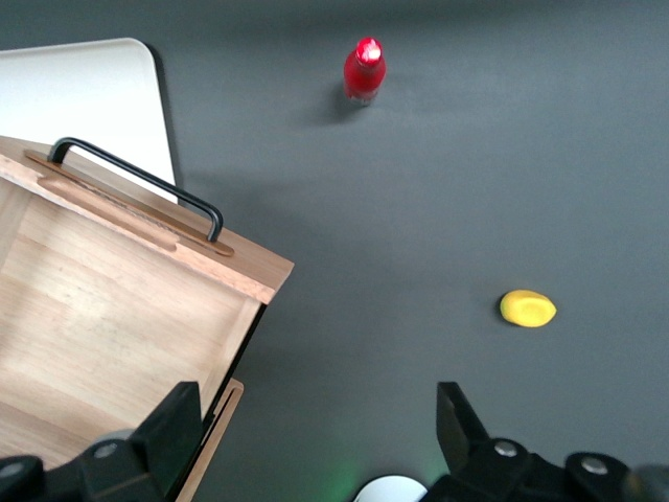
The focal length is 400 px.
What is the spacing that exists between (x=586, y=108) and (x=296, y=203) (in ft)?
1.55

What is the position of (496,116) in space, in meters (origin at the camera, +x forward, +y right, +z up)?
(0.618, 0.241, 0.208)

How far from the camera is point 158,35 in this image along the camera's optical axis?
594mm

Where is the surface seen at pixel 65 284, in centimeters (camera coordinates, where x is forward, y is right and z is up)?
(44.7, -30.7, -3.8)

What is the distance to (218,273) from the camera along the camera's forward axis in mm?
345

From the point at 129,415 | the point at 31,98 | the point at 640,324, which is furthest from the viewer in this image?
the point at 640,324

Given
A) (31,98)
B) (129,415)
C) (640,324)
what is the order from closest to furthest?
(129,415)
(31,98)
(640,324)

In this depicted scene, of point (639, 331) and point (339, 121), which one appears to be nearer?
point (339, 121)

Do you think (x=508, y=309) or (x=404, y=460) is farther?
(x=404, y=460)

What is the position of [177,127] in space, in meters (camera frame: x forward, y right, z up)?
(0.616, -0.249, 0.191)

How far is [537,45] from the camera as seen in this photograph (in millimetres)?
601

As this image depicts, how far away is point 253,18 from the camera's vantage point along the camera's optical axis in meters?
0.59

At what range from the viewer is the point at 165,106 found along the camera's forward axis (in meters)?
0.61

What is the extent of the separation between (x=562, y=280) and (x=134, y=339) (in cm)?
64.0

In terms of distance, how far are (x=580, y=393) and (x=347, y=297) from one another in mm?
444

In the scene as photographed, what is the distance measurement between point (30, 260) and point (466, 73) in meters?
0.63

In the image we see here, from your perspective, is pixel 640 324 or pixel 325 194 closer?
pixel 325 194

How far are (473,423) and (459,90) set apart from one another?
0.60 metres

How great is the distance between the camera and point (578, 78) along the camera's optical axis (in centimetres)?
60.9

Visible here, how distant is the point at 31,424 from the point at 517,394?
0.71 metres

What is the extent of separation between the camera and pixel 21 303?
44.9cm

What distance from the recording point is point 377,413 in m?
0.70

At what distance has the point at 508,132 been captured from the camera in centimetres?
62.2
